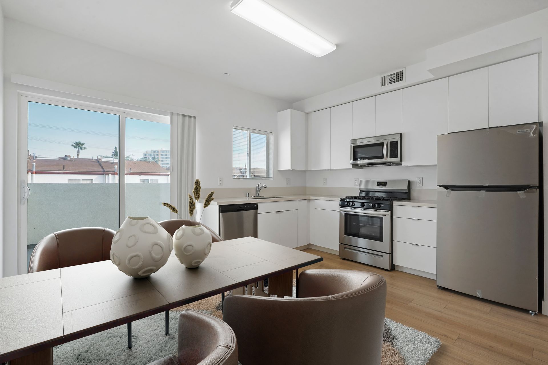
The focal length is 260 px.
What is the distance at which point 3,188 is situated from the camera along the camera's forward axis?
7.89ft

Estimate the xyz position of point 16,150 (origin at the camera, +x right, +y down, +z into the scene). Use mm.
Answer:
(-2400, -299, 2461)

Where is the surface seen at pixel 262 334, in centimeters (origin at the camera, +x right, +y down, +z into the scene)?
(-4, 57, 99)

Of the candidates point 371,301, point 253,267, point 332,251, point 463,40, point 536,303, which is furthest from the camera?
point 332,251

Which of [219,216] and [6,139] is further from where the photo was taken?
[219,216]

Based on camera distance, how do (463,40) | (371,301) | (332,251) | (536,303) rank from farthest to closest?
(332,251) > (463,40) > (536,303) > (371,301)

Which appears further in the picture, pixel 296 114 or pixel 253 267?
pixel 296 114

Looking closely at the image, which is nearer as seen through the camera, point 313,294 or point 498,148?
point 313,294

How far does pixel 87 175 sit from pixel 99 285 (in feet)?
7.25

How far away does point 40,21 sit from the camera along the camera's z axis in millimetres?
2455

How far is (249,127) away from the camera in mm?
4348

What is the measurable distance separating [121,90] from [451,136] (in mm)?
3665

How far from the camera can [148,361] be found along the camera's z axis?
1693 millimetres

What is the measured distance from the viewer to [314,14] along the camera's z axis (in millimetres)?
2355

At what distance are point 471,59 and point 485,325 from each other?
250 centimetres

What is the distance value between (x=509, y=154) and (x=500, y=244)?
0.83 metres

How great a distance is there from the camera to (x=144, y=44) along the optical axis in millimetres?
2840

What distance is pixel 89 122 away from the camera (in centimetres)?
291

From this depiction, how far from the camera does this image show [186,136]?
3564 mm

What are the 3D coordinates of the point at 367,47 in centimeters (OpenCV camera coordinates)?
(104, -150, 293)

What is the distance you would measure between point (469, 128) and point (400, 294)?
197 centimetres

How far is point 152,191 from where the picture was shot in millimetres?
3348

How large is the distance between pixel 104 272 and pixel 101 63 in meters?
2.56
